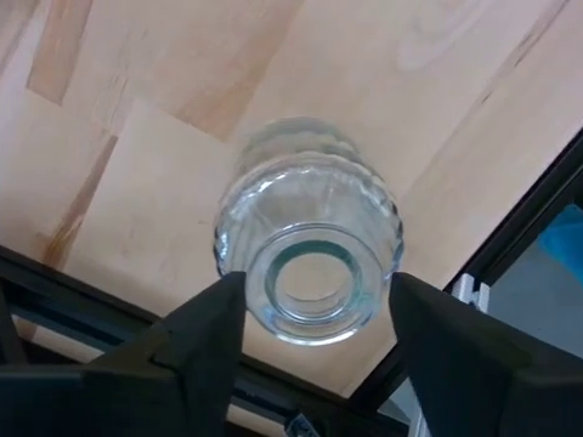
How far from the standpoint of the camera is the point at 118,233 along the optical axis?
200 mm

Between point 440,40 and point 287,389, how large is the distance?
0.20 metres

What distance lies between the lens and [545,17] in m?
0.17

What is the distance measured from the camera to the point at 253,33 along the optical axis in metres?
0.17

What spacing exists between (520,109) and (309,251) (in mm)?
140

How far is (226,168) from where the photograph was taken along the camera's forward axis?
18.9 centimetres

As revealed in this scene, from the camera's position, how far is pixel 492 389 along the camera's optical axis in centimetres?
6.3

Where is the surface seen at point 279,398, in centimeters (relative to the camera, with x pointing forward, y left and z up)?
(22.5, 0.7, -10.4)

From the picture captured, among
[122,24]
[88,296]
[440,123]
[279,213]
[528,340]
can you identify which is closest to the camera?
[528,340]

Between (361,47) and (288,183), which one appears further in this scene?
(361,47)

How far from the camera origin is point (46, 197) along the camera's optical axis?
0.629 ft

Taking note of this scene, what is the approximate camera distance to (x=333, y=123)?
0.18 meters

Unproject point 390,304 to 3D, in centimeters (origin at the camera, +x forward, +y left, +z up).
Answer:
(10.5, -2.6, -2.3)

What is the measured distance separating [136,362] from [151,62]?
147 mm

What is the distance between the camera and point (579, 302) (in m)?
1.16

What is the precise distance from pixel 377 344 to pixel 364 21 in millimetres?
172

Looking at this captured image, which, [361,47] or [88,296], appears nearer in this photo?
[361,47]

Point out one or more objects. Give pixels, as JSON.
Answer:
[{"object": "lone clear vase", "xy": [310, 254]}]
